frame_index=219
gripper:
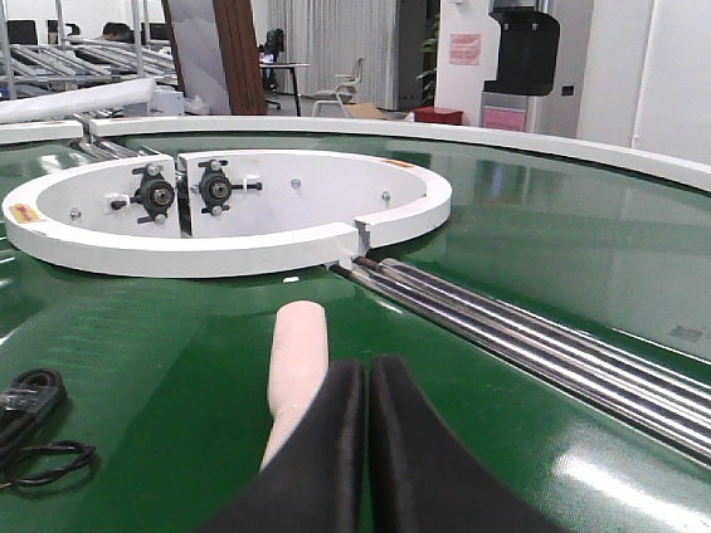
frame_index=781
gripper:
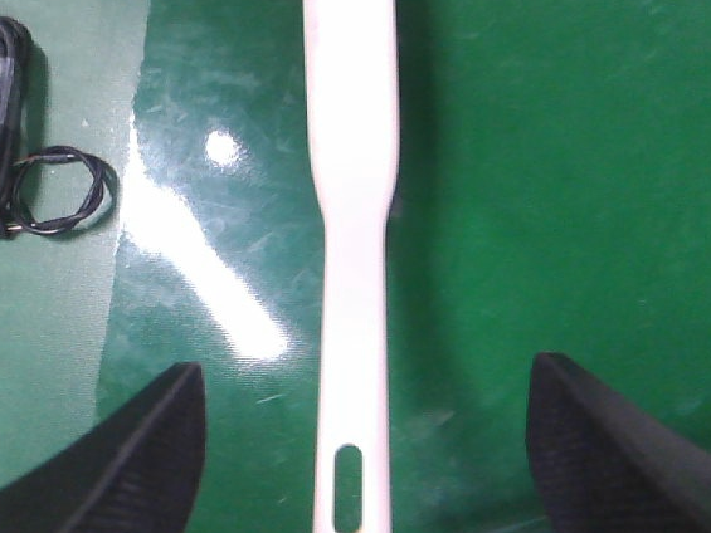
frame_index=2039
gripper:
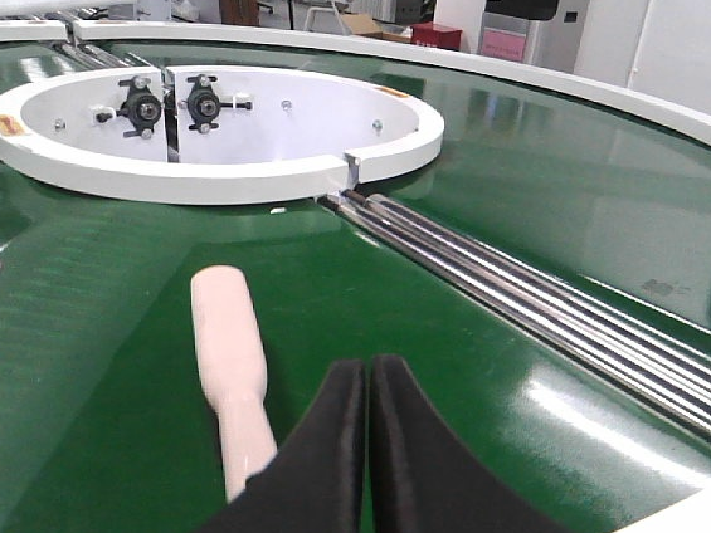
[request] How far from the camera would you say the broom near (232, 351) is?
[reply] 0.363 metres.
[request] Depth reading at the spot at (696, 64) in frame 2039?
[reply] 3.086 metres.
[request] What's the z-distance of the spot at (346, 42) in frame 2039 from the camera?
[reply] 1.664 metres.
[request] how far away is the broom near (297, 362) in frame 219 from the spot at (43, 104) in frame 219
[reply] 1.757 metres.
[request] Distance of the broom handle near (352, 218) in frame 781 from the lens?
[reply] 0.243 metres.
